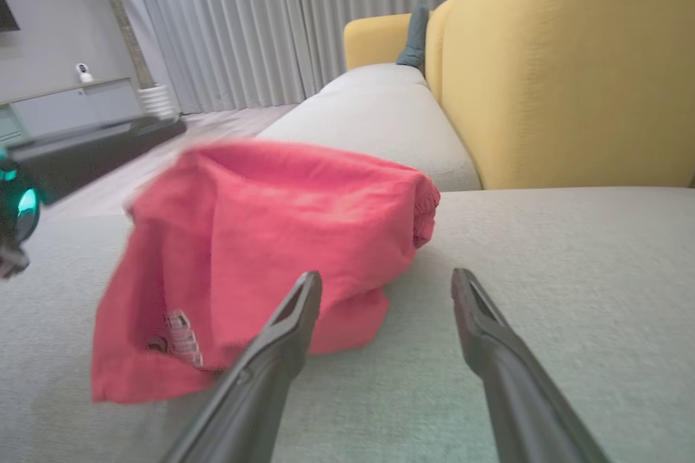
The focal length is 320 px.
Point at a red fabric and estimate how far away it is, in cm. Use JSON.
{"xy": [264, 211], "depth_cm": 16.5}
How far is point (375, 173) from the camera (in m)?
0.179
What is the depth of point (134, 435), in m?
0.168
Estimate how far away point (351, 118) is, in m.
0.822
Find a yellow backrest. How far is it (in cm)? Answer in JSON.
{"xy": [581, 79], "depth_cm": 41.6}
